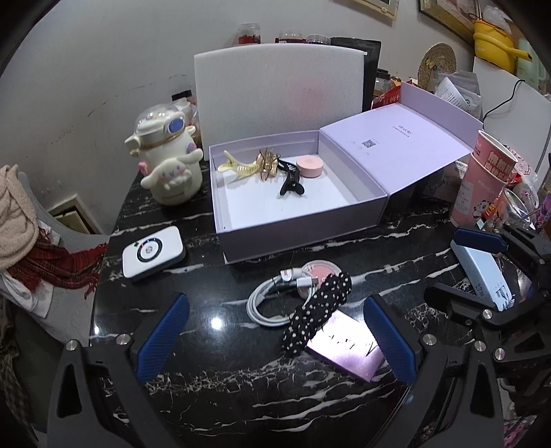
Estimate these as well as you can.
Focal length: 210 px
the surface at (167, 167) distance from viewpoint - 25.6 centimeters
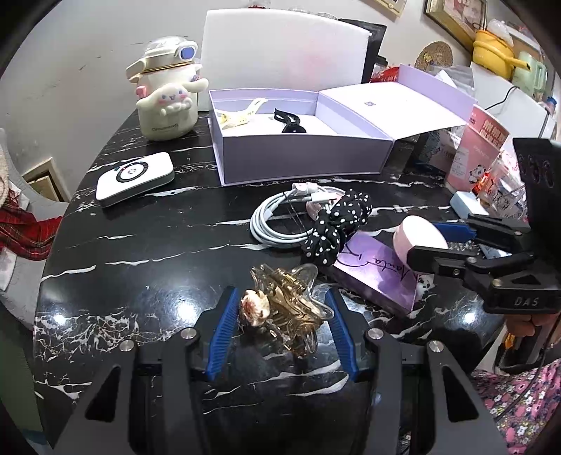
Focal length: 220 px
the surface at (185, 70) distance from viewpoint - 20.4 centimeters
